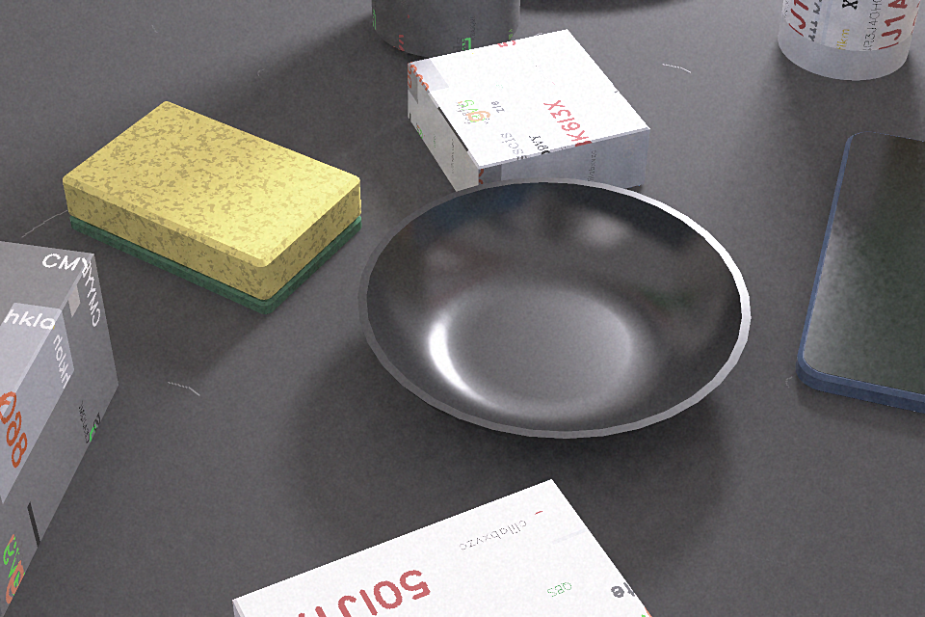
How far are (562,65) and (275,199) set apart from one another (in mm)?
139

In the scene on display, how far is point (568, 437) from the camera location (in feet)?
1.634

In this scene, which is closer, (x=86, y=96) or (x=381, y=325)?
(x=381, y=325)

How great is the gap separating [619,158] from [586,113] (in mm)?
22

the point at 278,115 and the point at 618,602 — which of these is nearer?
the point at 618,602

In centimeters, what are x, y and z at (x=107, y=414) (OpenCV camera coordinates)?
(-11.9, 3.6, 54.0)

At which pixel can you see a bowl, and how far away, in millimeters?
(554, 308), 576 millimeters

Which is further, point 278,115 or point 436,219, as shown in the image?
point 278,115

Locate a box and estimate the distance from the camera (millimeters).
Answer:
[526, 115], 624 millimeters

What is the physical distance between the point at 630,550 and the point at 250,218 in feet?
0.611

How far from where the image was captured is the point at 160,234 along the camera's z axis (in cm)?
58.2

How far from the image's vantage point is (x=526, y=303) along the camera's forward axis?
57.8 cm

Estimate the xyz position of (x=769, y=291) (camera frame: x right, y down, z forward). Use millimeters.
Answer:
(113, -6, 590)

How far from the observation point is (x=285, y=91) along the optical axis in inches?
26.92

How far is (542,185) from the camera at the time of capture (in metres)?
0.595

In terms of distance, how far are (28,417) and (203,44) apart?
10.97 inches

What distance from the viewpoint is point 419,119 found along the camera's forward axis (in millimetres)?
654

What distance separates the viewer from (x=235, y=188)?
59.2 centimetres

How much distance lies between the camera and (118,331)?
0.571 m
